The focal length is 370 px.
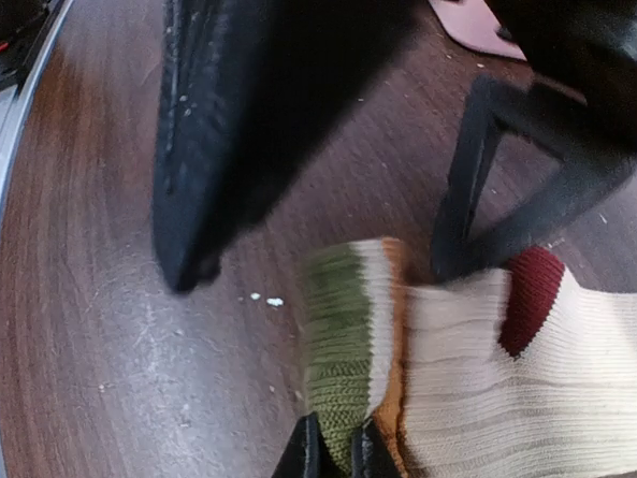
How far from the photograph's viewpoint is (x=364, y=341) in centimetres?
8.7

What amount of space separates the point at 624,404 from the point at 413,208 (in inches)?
4.75

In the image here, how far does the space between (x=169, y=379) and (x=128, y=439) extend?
0.026 meters

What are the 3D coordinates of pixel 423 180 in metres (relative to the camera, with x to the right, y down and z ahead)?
(0.045, -0.025, 0.149)

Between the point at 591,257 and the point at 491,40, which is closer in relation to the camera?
the point at 591,257

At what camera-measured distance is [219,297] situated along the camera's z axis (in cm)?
12.2

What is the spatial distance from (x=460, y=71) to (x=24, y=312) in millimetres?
258

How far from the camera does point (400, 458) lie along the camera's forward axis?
0.093 meters

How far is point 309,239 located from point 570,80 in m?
0.100

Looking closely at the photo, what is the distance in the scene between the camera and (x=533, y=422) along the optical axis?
0.321ft

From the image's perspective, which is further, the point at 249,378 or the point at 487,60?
the point at 487,60

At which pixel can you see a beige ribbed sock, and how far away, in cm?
[540,389], 10.3 cm

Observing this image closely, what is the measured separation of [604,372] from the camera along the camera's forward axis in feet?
0.340

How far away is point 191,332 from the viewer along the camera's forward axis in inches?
4.56

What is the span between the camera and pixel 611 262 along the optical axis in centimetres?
13.1

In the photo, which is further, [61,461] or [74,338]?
[74,338]

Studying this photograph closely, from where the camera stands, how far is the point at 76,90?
183mm

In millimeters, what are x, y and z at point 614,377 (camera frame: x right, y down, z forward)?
(116, 55, 102)
